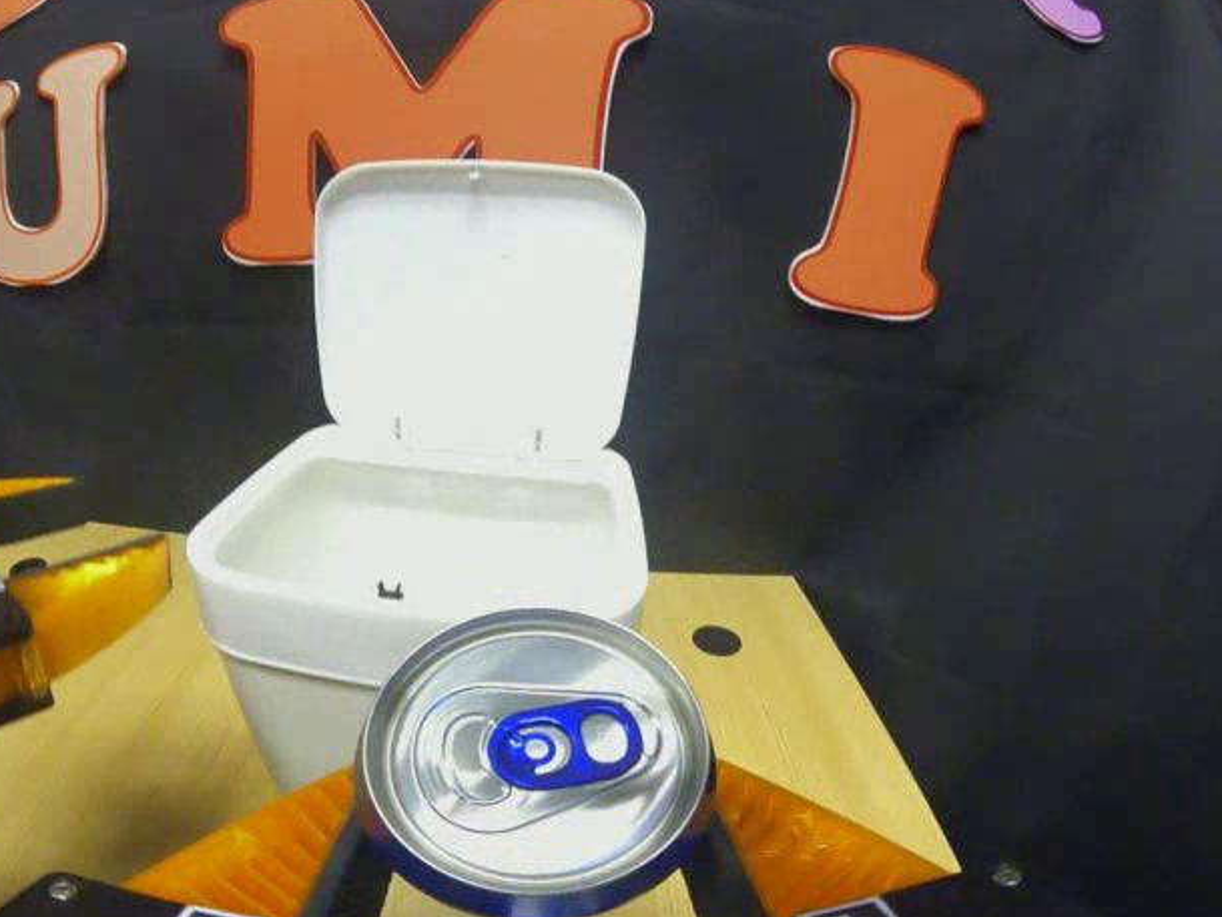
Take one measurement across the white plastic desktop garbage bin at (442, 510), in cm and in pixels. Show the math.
Real size ≈ 20.9 cm
Edges: (250, 475), (628, 471)
Size in the image = √((628 − 250)² + (475 − 471)²) = 378 px
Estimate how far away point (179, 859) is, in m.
0.083
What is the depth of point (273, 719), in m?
0.245
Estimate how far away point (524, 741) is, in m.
0.100
